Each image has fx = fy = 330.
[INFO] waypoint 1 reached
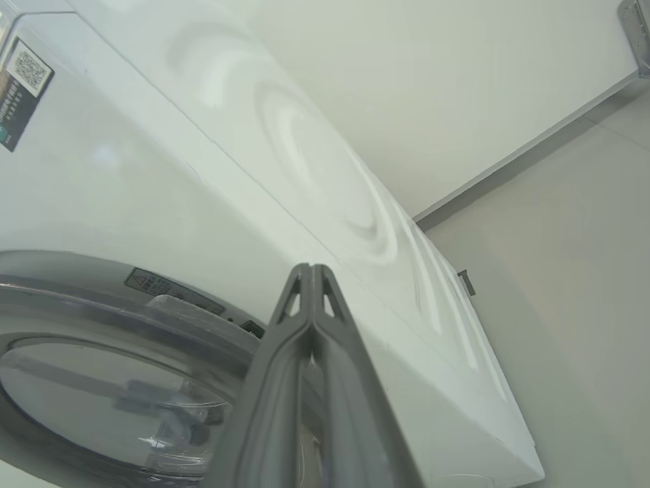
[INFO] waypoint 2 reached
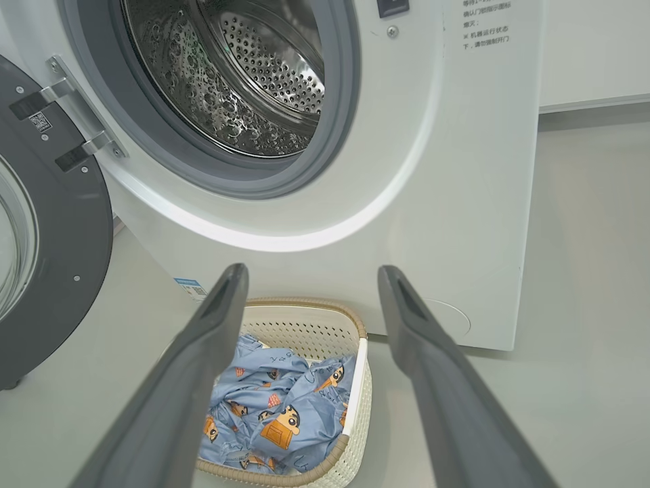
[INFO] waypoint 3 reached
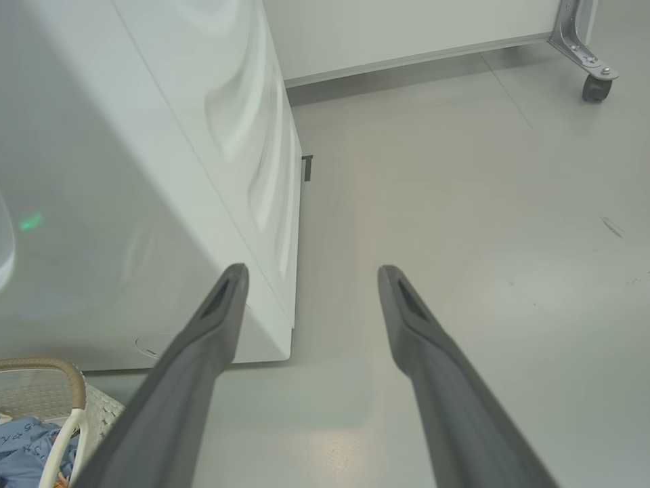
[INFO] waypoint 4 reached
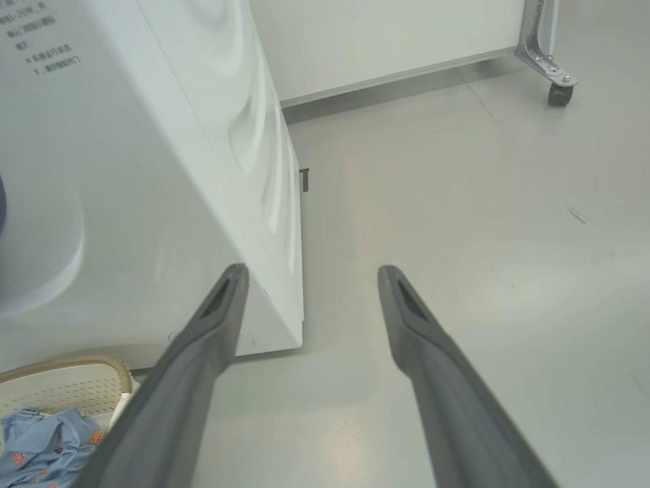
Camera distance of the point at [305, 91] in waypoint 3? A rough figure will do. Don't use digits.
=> Eighty-four centimetres.
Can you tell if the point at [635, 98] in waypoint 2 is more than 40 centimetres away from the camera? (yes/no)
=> Yes.
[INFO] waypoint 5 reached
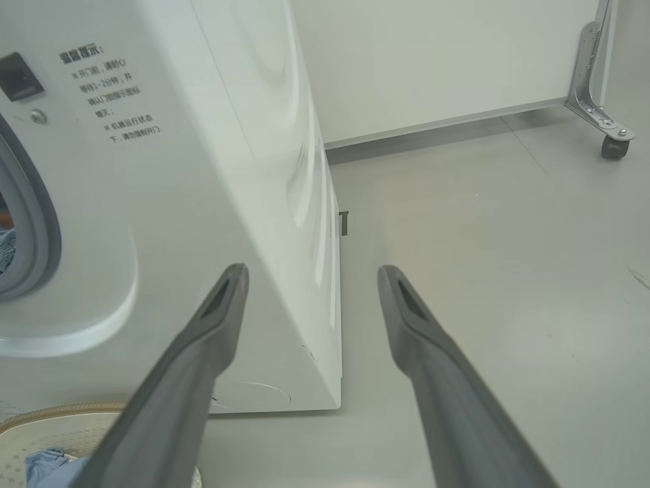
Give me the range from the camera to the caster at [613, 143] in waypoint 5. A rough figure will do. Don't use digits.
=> Sixty-six centimetres.
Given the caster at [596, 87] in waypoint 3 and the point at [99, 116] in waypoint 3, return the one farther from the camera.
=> The caster at [596, 87] in waypoint 3.
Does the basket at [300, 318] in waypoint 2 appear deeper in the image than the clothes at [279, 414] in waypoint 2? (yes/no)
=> Yes.
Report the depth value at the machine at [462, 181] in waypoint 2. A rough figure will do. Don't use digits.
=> Twenty-nine centimetres.
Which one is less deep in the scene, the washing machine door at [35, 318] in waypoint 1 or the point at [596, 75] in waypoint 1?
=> The washing machine door at [35, 318] in waypoint 1.
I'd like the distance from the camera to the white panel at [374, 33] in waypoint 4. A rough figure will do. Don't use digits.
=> Sixty-nine centimetres.
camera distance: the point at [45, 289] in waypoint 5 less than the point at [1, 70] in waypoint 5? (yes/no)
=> No.
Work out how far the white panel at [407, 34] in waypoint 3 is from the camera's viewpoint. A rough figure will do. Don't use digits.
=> Sixty-six centimetres.
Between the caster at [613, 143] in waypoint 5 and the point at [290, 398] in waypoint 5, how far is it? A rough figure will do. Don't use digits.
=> Seventy-five centimetres.
